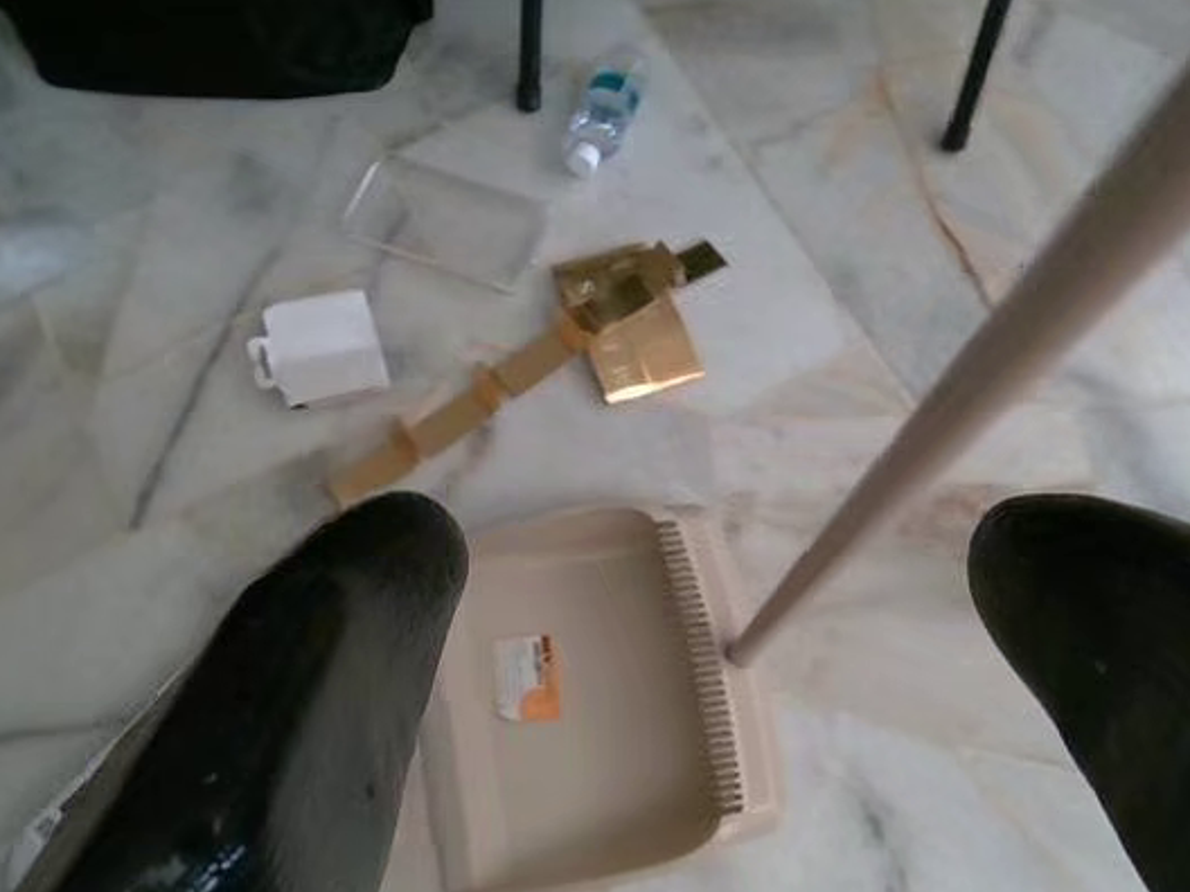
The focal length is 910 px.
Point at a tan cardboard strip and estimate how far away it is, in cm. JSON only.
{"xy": [445, 420], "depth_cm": 72.9}
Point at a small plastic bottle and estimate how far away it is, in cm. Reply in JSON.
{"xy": [600, 118], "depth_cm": 82.3}
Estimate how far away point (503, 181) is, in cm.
82.4
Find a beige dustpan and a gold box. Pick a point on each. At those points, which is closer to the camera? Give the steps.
Beige dustpan: pixel (591, 724), depth ≈ 64.6 cm
Gold box: pixel (636, 318), depth ≈ 75.9 cm
Comparison: 64.6 < 75.9
Closer: beige dustpan
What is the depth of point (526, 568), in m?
0.69
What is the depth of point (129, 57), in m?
0.80
